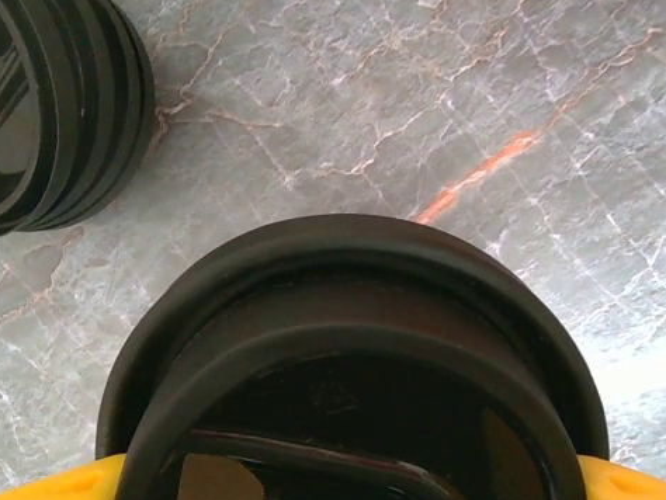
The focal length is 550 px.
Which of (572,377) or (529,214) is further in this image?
(529,214)

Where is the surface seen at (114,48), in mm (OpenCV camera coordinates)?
(-65, -60, 170)

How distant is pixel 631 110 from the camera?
18.9 cm

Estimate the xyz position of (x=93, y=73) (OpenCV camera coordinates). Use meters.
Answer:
(-0.067, -0.049, 0.158)

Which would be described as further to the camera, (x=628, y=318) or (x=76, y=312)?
(x=76, y=312)

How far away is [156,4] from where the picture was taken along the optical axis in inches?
8.10

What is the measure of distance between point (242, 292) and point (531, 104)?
0.147 meters

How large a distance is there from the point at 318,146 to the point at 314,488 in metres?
0.143

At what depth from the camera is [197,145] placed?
20.9 centimetres

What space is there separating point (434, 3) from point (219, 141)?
0.090 meters

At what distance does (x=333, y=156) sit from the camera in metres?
0.203

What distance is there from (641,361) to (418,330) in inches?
6.45

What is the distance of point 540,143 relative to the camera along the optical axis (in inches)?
7.64

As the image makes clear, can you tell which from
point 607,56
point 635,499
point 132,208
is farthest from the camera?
point 132,208

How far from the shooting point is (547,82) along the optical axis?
0.629 feet

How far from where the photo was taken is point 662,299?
194 mm

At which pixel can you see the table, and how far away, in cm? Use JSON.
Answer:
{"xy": [534, 113], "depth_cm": 19.3}

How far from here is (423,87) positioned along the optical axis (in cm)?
19.7

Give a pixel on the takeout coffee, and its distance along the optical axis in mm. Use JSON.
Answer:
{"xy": [351, 423], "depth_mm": 77}
